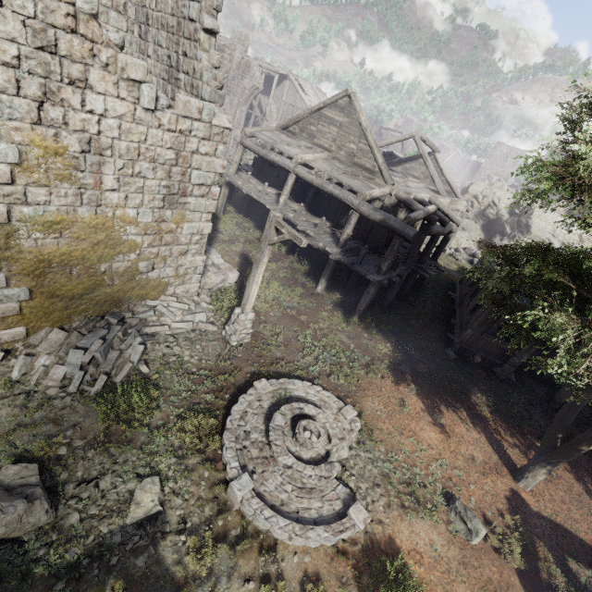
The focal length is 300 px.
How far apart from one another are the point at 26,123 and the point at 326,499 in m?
9.97

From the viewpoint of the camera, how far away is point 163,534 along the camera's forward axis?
18.8ft

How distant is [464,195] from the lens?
110 feet

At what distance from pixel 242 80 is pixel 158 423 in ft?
109

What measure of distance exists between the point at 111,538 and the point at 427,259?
58.6ft

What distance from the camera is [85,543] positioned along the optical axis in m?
5.26

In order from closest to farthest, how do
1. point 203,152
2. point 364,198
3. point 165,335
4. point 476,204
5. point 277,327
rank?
point 203,152 < point 165,335 < point 277,327 < point 364,198 < point 476,204

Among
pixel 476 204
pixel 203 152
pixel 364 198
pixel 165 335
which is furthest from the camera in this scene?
pixel 476 204

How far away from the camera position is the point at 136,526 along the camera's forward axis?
18.7 ft

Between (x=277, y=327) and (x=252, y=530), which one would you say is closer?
(x=252, y=530)

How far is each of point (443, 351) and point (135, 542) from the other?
1324cm

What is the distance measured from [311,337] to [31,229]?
9020 millimetres

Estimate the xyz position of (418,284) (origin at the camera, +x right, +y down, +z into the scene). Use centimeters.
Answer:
(780, -74, 1883)

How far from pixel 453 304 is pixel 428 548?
14273 millimetres

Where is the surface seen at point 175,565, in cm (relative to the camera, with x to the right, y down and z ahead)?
(-220, 492, 541)

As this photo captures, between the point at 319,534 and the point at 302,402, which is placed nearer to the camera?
the point at 319,534

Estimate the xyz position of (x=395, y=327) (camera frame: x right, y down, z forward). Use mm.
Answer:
(4929, 1582, 14672)

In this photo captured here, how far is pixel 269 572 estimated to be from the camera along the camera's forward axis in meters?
5.72

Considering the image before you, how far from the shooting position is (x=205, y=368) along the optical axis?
924cm

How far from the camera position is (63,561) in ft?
16.6

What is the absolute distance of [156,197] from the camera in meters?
8.26

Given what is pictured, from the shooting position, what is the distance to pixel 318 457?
7.35 m

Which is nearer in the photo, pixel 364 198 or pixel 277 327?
pixel 277 327
